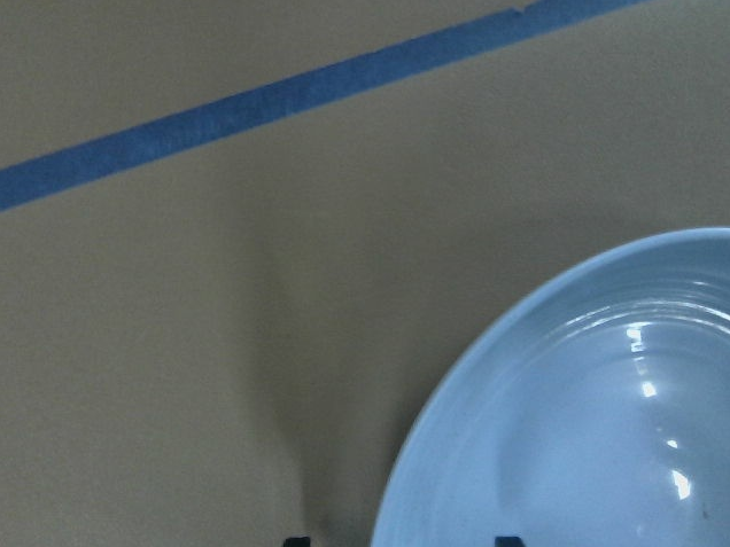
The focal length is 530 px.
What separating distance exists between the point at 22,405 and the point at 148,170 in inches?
2.77

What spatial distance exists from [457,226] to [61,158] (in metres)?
0.109

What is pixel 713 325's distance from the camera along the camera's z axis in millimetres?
166

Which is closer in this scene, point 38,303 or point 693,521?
point 38,303

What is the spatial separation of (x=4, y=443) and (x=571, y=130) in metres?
0.184

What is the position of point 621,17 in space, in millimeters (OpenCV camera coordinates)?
(79, -79, 165)

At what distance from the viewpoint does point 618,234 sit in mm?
171

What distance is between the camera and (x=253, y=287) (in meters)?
0.150

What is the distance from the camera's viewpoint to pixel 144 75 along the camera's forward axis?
0.139 metres

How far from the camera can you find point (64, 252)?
0.456 feet

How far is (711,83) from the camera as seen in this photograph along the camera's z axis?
173 mm

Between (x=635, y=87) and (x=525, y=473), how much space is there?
12.5 cm

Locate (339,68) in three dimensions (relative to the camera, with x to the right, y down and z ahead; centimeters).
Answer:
(-0.7, -5.7, 14.9)

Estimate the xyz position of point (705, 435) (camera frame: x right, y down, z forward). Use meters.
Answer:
(0.108, 0.051, 0.169)

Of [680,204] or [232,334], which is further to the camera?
[680,204]

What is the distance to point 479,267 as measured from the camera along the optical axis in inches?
6.41

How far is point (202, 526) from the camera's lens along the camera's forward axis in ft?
0.501

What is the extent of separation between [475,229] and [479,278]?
1.5 centimetres

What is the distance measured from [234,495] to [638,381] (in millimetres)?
127

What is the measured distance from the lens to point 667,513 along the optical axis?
0.564ft
